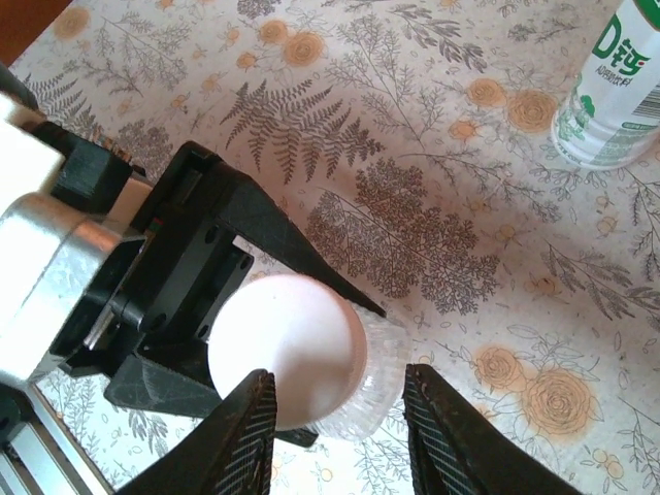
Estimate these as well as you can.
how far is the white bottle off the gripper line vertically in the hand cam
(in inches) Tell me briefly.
Jog 2.1 in up.

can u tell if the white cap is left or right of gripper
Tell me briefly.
That's left.

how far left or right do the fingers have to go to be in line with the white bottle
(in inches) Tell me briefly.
My estimate is 6.1 in right.

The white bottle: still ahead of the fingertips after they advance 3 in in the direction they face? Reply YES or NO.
YES

